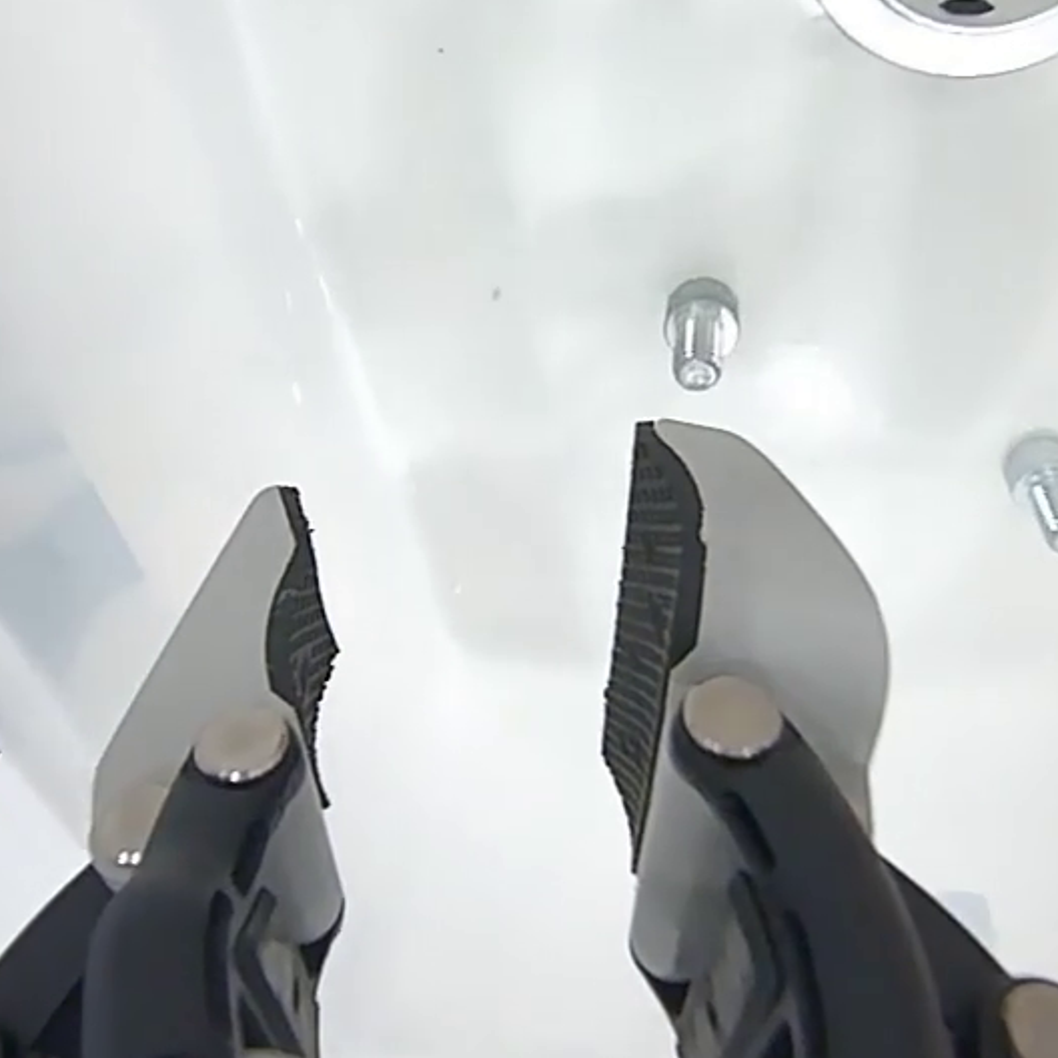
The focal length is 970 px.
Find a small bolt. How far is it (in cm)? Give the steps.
Position in the image: (698, 313)
Edge pixels: (701, 277), (701, 391)
Span in the image = 391 - 277 = 114 px
Physical span ≈ 1.9 cm
Depth = focal length * physical span / span in the image = 970 * 1.9 / 114 = 16.2 cm
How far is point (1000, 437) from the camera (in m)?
0.172
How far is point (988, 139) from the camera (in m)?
0.139
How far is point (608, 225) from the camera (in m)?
0.160
